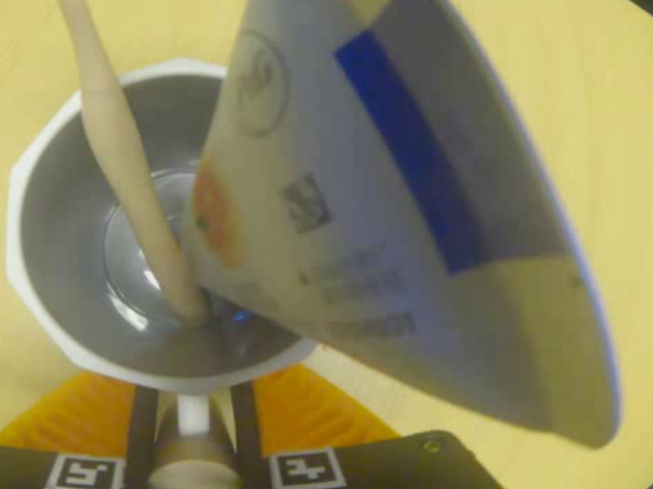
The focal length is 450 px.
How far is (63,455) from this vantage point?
7.0 cm

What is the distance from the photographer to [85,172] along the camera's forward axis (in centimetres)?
10.7

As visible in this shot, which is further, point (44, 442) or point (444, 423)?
point (444, 423)

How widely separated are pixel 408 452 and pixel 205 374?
0.160 feet

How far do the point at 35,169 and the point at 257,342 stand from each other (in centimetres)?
7.0

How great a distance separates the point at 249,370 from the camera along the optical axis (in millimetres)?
91

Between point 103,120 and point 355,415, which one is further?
point 355,415

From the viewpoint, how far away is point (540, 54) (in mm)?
275

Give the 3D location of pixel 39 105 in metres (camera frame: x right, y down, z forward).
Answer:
(-0.149, -0.080, 0.183)

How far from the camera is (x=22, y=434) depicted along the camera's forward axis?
0.07 m

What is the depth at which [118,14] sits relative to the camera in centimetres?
20.2

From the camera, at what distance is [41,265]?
0.09 metres

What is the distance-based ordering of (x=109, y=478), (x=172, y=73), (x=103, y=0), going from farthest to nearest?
(x=103, y=0)
(x=172, y=73)
(x=109, y=478)

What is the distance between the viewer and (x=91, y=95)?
3.10 inches

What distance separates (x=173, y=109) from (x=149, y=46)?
0.14 metres

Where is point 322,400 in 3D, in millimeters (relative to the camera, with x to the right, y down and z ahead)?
(2, 45, 107)

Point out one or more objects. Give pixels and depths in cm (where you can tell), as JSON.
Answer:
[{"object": "white toothpaste tube", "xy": [395, 187]}, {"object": "white cup", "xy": [37, 201], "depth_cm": 8.7}, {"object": "beige toothbrush", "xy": [79, 22]}]

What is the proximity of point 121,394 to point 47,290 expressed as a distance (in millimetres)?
38
